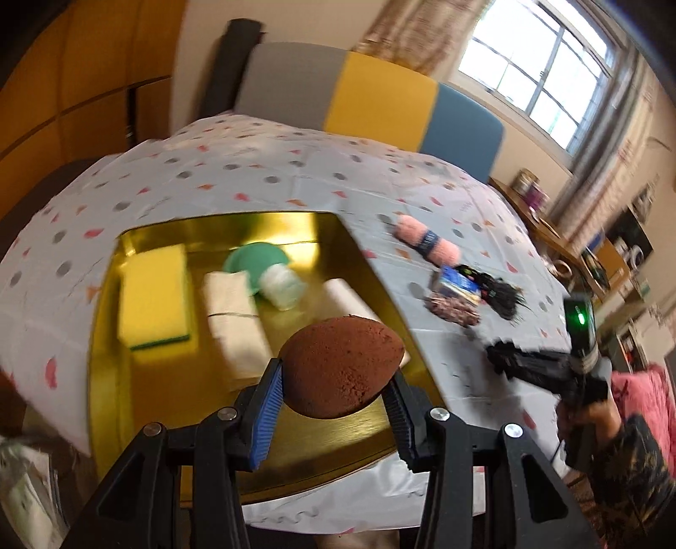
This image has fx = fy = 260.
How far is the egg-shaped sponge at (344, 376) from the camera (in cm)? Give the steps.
Real span ≈ 4.1 cm
Opposite edges: (337, 317), (350, 414)
Span in the image = √((350 - 337)² + (414 - 317)²) = 98 px
Depth = focal length × real span / span in the image = 260 × 4.1 / 98 = 10.9 cm
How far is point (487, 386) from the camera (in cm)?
28.1
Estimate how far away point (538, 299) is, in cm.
46.5
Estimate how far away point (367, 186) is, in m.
0.56
